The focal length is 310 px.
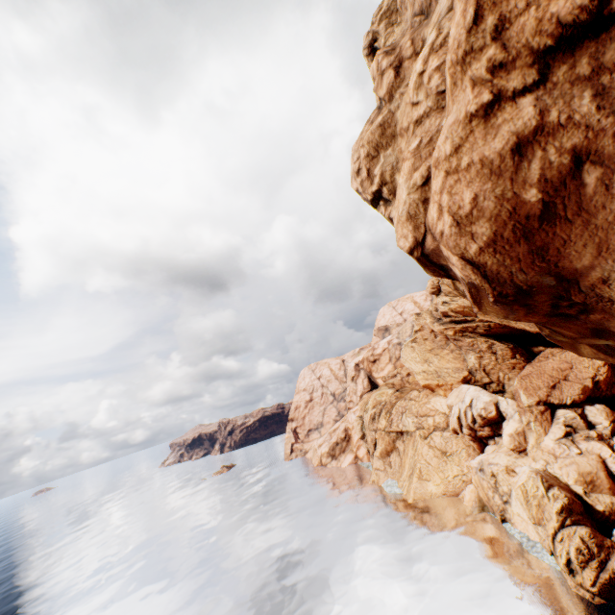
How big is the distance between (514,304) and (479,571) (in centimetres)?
3743

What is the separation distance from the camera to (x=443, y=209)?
652 centimetres

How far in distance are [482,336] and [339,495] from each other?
39.5 m

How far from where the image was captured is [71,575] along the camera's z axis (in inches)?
2432

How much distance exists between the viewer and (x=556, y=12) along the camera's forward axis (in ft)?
14.4

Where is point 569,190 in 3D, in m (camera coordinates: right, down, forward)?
(4.20, -1.87, 4.94)

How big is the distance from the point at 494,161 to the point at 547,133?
2.59ft

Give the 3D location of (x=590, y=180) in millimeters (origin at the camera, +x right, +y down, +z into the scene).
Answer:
(4339, -1952, 4715)

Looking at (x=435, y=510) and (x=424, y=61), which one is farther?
(x=435, y=510)

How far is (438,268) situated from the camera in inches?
308

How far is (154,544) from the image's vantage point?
64062 mm

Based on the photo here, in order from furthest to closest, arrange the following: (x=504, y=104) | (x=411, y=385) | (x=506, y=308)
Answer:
1. (x=411, y=385)
2. (x=506, y=308)
3. (x=504, y=104)

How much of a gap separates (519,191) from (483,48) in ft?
8.21

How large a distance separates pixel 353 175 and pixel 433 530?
44.9 metres

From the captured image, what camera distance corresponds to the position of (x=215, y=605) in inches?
1485

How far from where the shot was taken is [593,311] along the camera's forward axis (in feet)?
18.2

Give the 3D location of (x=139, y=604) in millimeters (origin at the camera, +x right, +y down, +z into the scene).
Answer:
(-23568, 41801, 43219)

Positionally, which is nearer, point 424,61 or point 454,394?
point 424,61

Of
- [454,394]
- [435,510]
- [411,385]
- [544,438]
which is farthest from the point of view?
[411,385]

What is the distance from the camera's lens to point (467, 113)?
18.6 ft

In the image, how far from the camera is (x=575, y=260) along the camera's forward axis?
205 inches

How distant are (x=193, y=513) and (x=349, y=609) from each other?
5945 centimetres

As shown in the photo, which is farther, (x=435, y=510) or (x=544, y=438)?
(x=435, y=510)
